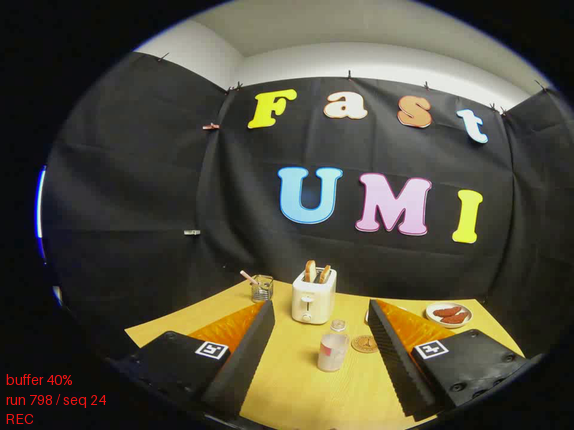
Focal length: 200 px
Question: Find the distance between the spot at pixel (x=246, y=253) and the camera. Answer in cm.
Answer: 101.5 centimeters

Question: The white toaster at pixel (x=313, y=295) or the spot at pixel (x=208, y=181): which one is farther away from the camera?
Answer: The spot at pixel (x=208, y=181)

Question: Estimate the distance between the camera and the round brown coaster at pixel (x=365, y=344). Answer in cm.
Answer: 39.7 centimeters

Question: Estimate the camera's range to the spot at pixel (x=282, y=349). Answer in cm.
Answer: 40.1 centimeters

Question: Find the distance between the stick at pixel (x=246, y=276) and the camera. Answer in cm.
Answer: 69.3 centimeters

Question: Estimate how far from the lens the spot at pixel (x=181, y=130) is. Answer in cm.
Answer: 89.5 centimeters

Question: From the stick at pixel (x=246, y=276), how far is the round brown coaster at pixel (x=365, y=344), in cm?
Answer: 48.7 centimeters

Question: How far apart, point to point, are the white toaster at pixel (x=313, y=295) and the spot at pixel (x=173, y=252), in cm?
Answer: 79.6 centimeters

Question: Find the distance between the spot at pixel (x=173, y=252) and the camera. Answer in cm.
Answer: 90.9 centimeters

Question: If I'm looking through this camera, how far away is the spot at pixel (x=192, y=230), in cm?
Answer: 103.5 centimeters

